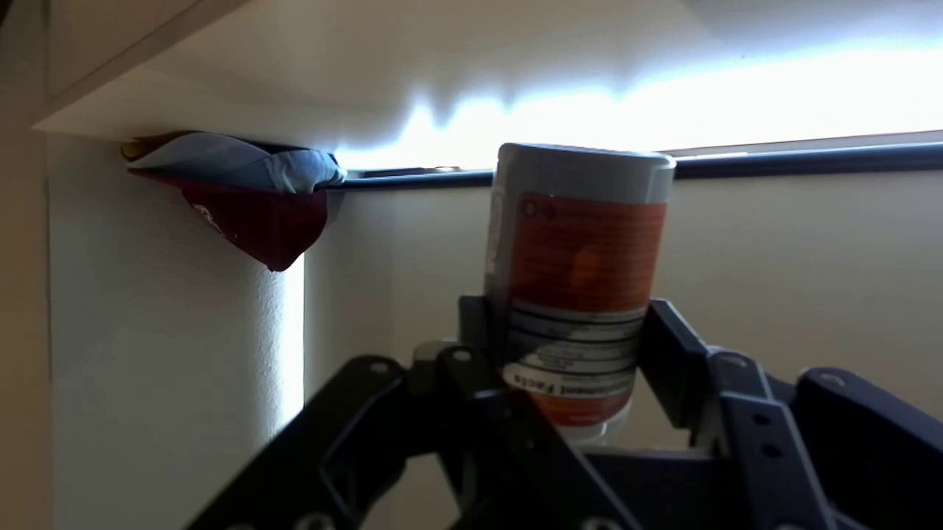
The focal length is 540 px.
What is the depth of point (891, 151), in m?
0.39
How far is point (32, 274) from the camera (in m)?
0.71
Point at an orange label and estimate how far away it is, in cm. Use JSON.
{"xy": [587, 241], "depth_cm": 13.8}
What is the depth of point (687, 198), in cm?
49.4
